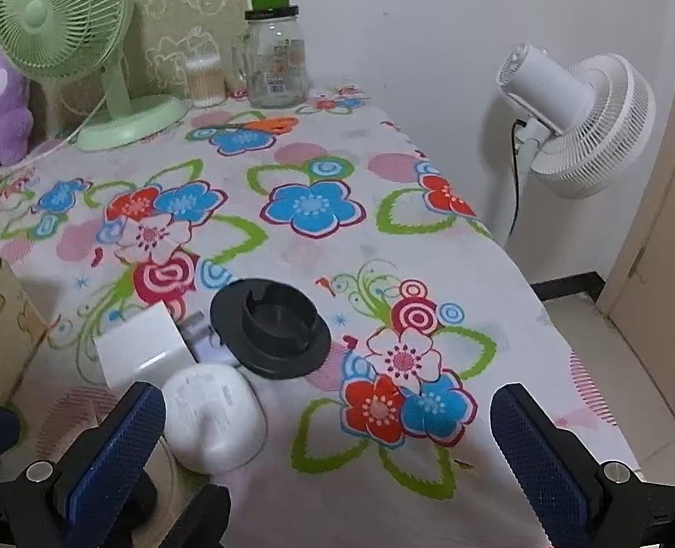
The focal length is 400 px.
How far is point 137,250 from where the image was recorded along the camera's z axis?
10.81 inches

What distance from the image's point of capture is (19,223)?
32.0 centimetres

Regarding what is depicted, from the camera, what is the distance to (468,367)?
0.195m

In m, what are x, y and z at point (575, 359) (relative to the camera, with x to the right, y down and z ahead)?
(0.136, 0.049, 0.194)

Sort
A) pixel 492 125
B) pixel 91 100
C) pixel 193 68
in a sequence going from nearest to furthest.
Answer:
1. pixel 193 68
2. pixel 91 100
3. pixel 492 125

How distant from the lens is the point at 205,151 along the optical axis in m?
0.406

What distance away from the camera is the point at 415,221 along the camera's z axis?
294 mm

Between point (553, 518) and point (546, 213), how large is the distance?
103.6cm

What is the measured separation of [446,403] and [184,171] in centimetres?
32.6

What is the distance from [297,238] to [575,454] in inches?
9.25

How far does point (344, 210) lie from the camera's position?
0.306 m

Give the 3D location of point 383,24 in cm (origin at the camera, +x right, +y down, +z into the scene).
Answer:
(8.1, -42.1, 57.5)

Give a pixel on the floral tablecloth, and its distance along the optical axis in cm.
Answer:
[395, 233], 28.4 cm

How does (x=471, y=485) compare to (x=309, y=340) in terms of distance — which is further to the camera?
(x=309, y=340)

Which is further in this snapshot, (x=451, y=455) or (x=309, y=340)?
(x=309, y=340)

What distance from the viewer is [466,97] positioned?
0.687m

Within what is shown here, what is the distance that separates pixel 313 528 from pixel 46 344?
0.202 meters

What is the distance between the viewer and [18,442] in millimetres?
152
